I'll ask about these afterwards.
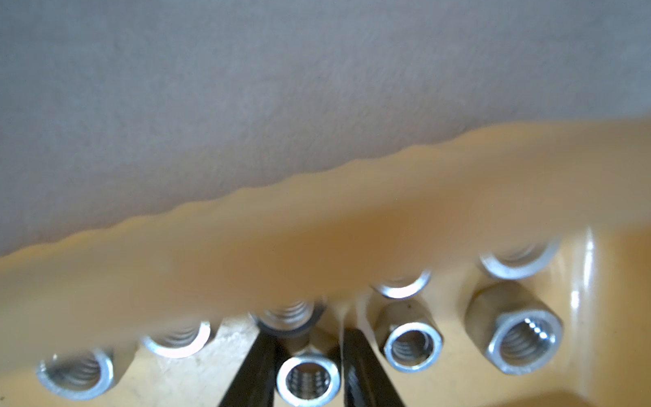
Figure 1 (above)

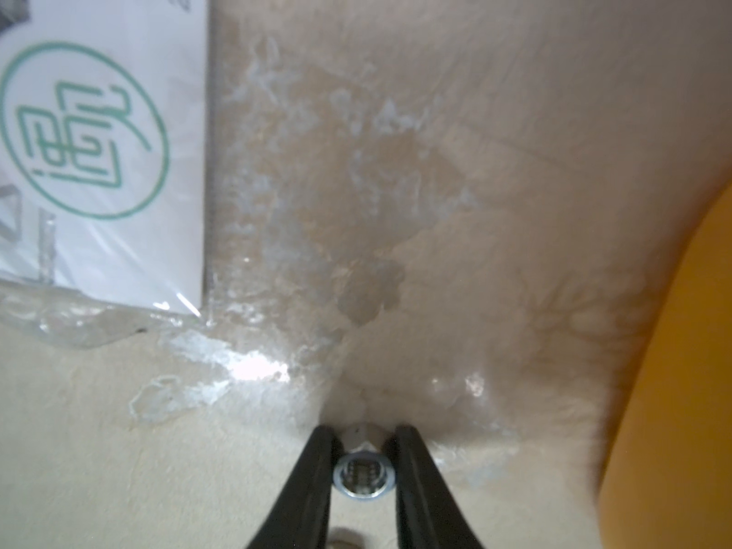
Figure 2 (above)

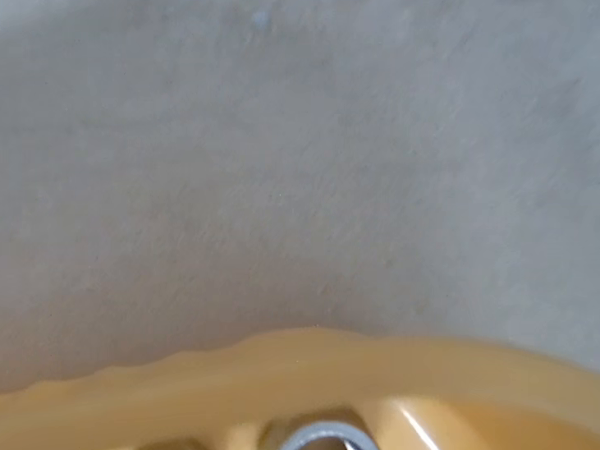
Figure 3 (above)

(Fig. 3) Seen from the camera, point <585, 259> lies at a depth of 0.14 meters.
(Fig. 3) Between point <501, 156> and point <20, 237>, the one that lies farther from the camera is point <501, 156>.
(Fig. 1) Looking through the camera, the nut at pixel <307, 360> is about 0.09 meters away.
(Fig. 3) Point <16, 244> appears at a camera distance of 0.12 meters.
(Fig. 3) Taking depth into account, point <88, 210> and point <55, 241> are 0.01 meters apart.
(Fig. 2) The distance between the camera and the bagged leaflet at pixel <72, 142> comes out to 0.07 meters.
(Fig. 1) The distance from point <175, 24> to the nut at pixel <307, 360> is 0.10 meters.
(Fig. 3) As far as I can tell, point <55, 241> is 0.12 meters from the camera.
